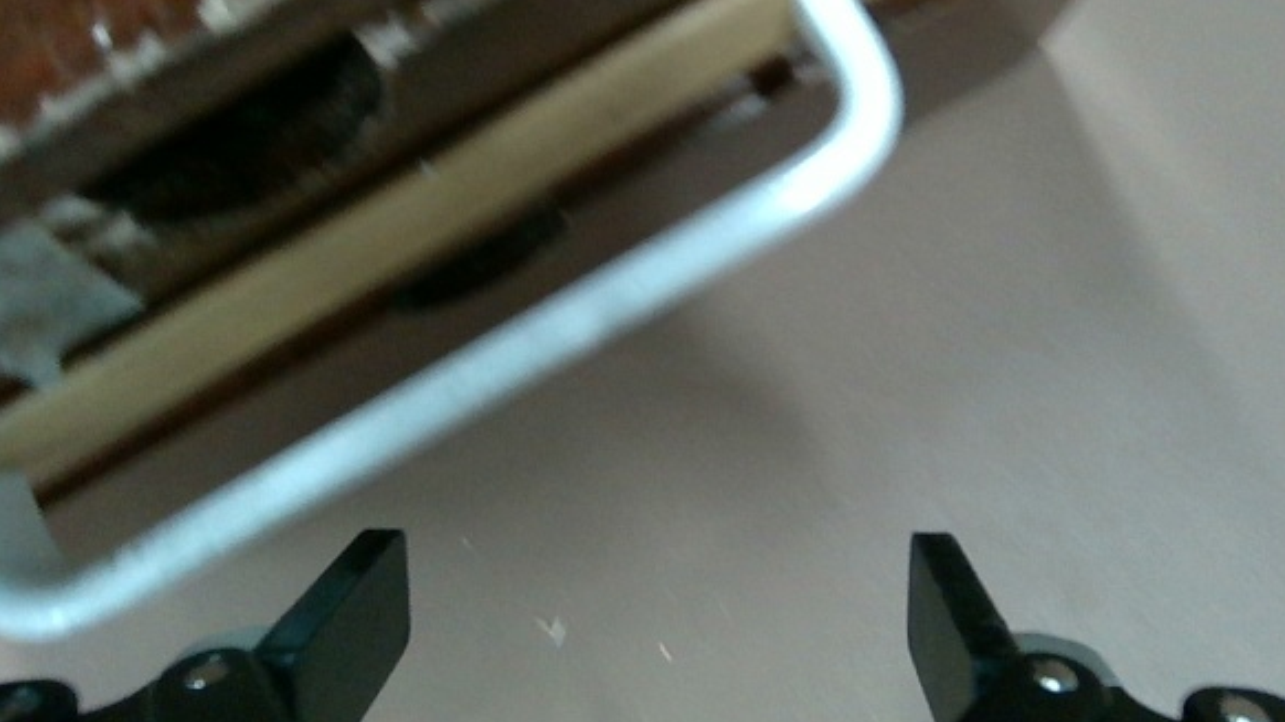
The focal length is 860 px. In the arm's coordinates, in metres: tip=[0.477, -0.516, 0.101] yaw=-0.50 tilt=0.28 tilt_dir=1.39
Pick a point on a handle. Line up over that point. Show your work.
Handle: at (49, 599)
Where the gripper would land: (712, 509)
Gap right in the image ≈ -0.084 m
Gap up in the image ≈ 0.006 m (as if seen from straight overhead; perspective puts the point's pixel below the landing spot)
Image right, in the arm's axes = (cos(yaw), sin(yaw)) = (cos(-0.50), sin(-0.50)) = (0.878, -0.479)
Image up, in the arm's axes = (-sin(yaw), cos(yaw)) = (0.479, 0.878)
Move = gap right · image right + gap up · image up = -0.084 · (0.878, -0.479) + 0.006 · (0.479, 0.878) = (-0.071, 0.046) m
New position = tip + move = (0.477, -0.516) + (-0.071, 0.046) = (0.406, -0.470) m
Length of the move = √((-0.071)² + 0.046²) = 0.085 m
Lined up before moving (within 0.02 m)? 0.085 ≥ 0.02, so no
